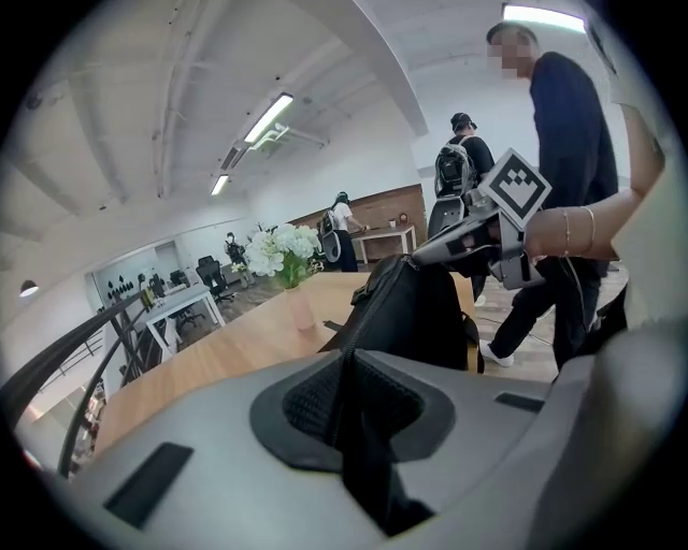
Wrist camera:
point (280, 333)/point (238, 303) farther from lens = point (238, 303)
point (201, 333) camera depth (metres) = 2.04
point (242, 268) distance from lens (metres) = 0.29
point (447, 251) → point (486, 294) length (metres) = 1.94
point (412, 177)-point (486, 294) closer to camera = point (486, 294)
